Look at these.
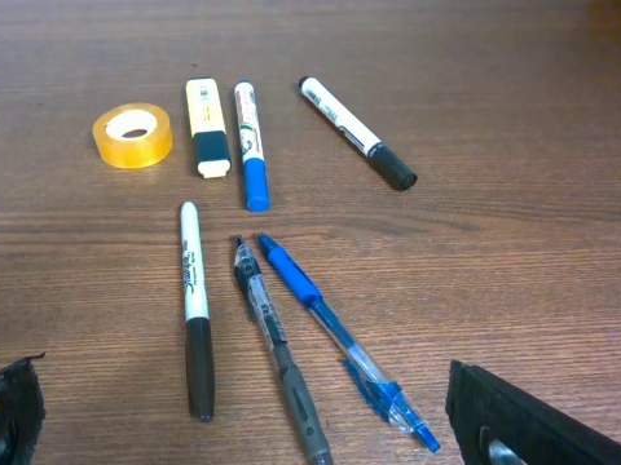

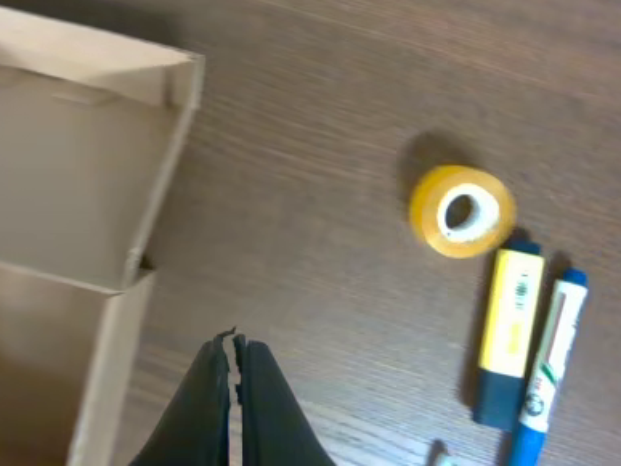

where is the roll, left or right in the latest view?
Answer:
Right
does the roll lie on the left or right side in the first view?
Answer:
Left
